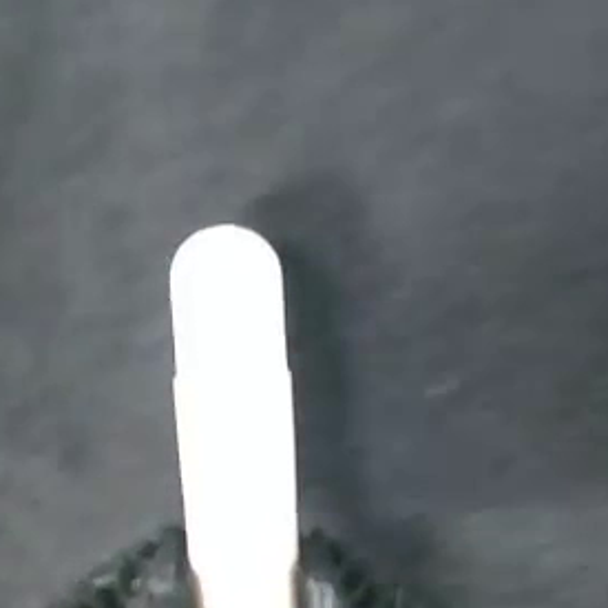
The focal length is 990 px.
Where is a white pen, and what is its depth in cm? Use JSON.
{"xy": [226, 399], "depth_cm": 10.9}
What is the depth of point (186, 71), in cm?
10.1
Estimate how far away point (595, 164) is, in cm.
10.2
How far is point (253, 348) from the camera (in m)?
0.107
